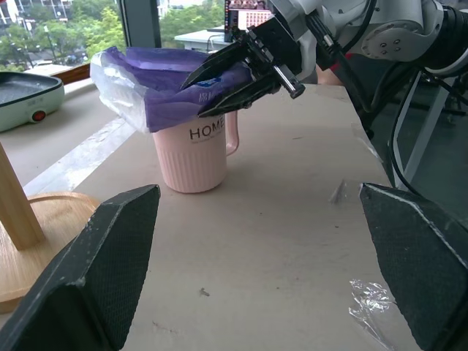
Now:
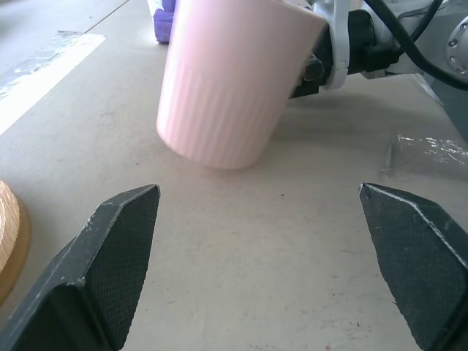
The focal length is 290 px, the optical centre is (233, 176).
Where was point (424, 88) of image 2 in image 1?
[371, 150]
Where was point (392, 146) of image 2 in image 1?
[339, 186]
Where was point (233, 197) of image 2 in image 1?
[229, 214]
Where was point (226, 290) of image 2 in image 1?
[221, 260]
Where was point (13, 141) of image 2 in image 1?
[94, 182]
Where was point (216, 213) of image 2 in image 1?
[218, 223]
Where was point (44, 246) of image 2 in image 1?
hidden
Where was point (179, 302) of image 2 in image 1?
[194, 264]
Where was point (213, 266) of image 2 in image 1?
[214, 249]
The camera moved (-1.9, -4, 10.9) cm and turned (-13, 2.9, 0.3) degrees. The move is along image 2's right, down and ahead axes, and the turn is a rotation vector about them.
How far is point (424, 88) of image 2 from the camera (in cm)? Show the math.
In image 1: (371, 150)
Lens distortion: small
Without the rotation = (371, 150) rotated by (13, -2.9, -0.3) degrees = (359, 82)
Disparity in x = 359 - 424 = -65 px
Pixels from centre = 359 - 233 = 126 px
Depth = (focal length * move right - pixels from centre * move ahead) / disparity = (290 * (-1.9) - 126 * 10.9) / (-65) = (-551 - 1373.4) / (-65) = -1924.4 / (-65) = 29.6 cm
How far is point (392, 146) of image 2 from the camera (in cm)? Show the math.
In image 1: (339, 186)
Lens distortion: small
Without the rotation = (339, 186) rotated by (13, -2.9, -0.3) degrees = (324, 119)
Disparity in x = 324 - 392 = -68 px
Pixels from centre = 324 - 233 = 91 px
Depth = (focal length * move right - pixels from centre * move ahead) / disparity = (290 * (-1.9) - 91 * 10.9) / (-68) = (-551 - 991.9) / (-68) = -1542.9 / (-68) = 22.7 cm
